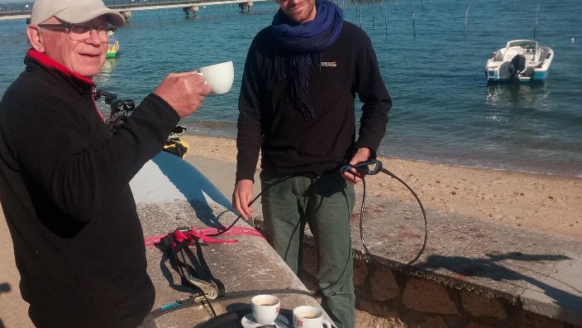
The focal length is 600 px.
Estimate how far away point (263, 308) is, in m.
2.45
